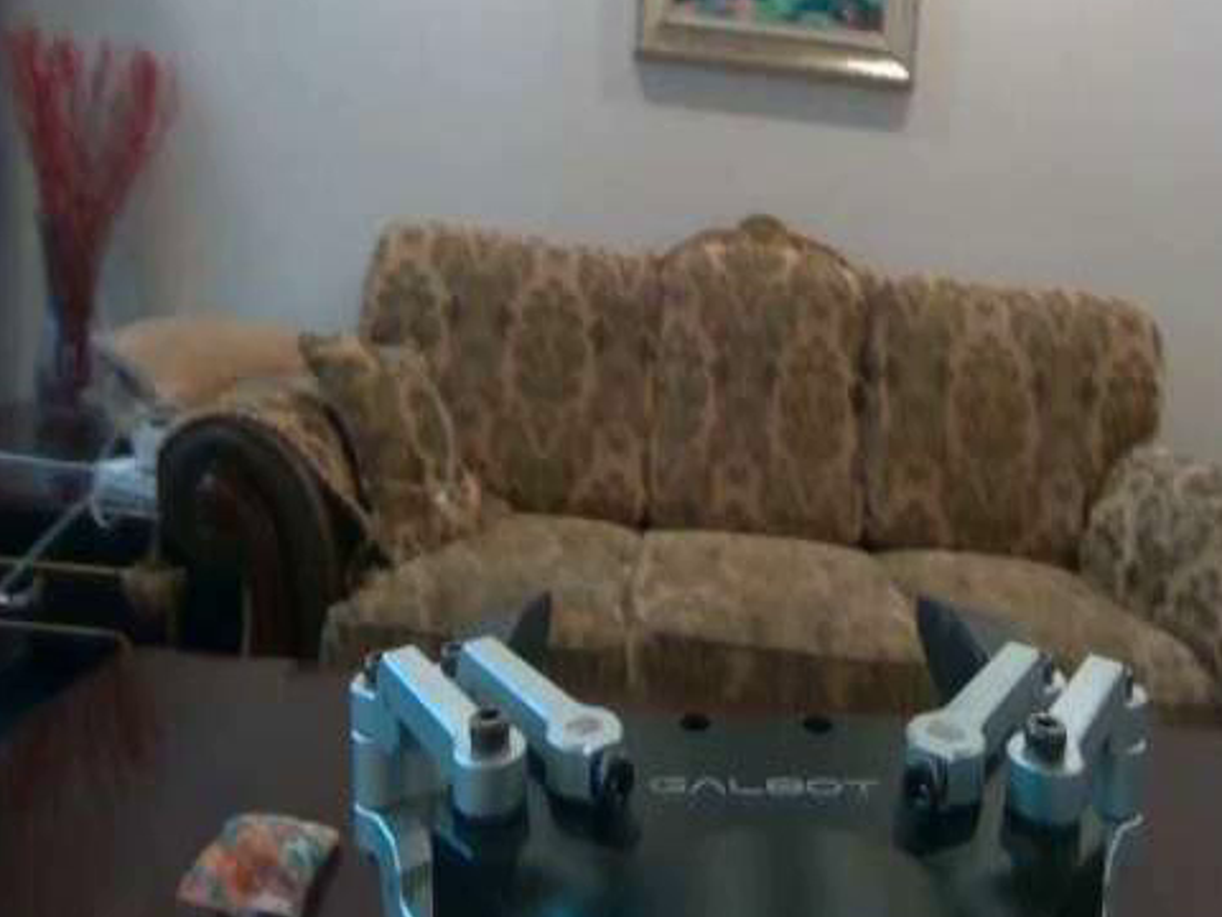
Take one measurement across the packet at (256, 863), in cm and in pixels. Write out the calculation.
True size: about 8.3 cm
Endpoints: (208, 846), (309, 883)
Size in pixels = sqrt((309 - 208)^2 + (883 - 846)^2) = 108 px
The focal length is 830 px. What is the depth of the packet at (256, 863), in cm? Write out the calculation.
Depth = focal length * true size / size in pixels = 830 * 8.3 / 108 = 63.8 cm
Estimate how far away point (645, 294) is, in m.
2.068
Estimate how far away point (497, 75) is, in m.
2.309
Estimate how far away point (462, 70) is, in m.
2.307
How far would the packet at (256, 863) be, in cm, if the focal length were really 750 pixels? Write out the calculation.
Depth = focal length * true size / size in pixels = 750 * 8.3 / 108 = 57.6 cm
